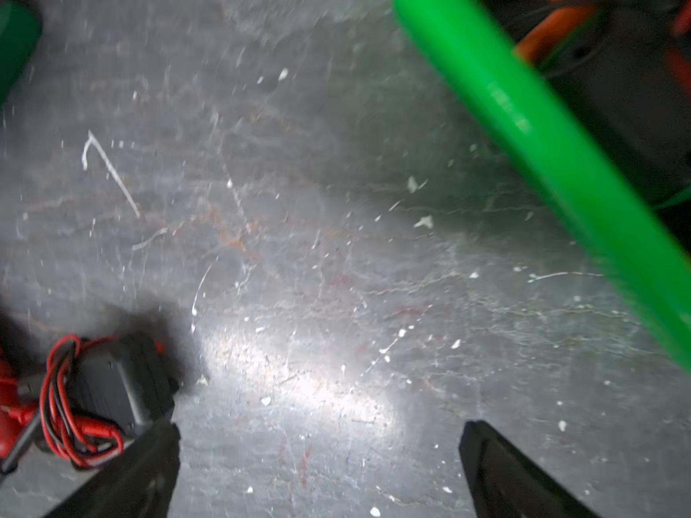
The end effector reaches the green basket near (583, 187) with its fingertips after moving 8.2 centimeters right, 6.6 centimeters up and 3.3 centimeters forward.
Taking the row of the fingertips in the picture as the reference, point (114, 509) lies below it.
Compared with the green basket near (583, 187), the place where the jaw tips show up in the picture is lower.
